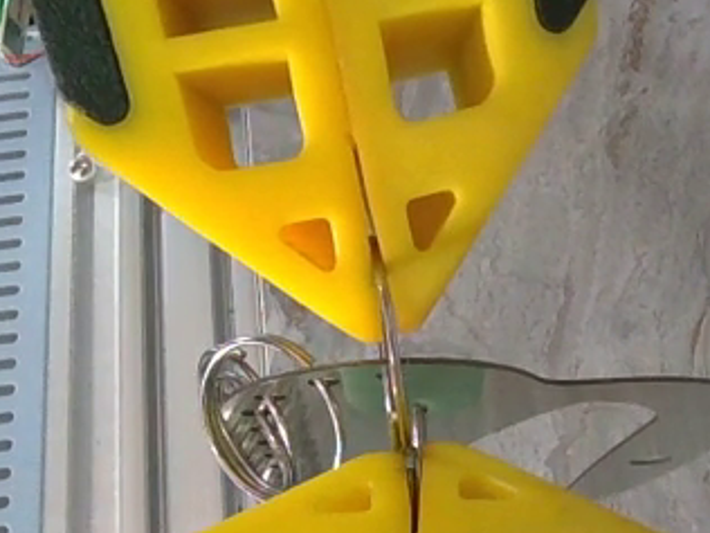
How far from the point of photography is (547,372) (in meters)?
0.366

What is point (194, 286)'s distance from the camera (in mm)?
387

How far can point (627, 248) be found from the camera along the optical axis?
15.07 inches

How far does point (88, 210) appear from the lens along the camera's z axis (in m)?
0.403

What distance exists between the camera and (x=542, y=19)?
0.083 m

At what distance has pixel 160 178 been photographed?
0.085 metres

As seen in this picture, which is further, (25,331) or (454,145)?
(25,331)

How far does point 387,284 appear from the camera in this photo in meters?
0.091

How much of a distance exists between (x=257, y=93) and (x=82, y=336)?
1.034 ft

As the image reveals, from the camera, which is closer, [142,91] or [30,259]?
[142,91]

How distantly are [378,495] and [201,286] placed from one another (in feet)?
1.022

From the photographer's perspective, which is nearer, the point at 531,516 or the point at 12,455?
the point at 531,516

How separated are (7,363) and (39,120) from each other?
116mm

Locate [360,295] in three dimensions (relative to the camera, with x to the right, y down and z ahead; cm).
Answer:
(0.1, 0.3, 9.1)

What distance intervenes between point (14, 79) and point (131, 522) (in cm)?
21.8

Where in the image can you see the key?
(472, 399)

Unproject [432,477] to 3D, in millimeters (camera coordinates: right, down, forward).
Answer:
(7, 20, 86)

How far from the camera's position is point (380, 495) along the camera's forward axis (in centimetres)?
8.3
